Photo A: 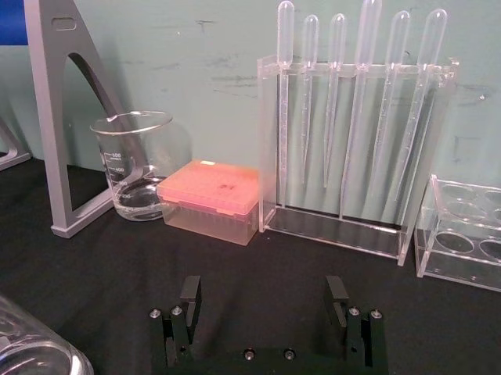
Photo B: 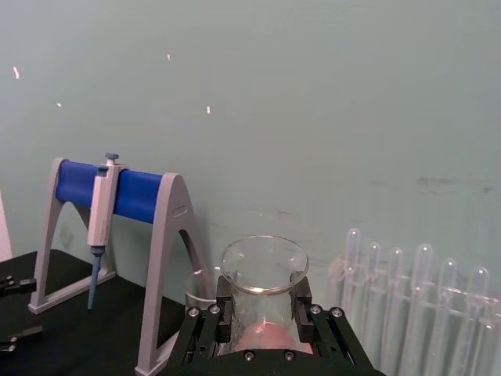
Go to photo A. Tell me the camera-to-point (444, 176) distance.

About 32.0 centimetres.

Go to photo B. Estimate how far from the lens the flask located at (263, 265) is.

About 16.6 centimetres.

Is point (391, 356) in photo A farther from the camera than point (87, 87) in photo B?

No.

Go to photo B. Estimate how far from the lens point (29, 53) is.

About 71.0 centimetres.

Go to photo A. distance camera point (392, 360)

About 22.1 centimetres.

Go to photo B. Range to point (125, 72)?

About 55.4 centimetres.

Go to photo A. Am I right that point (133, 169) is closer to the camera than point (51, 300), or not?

No.

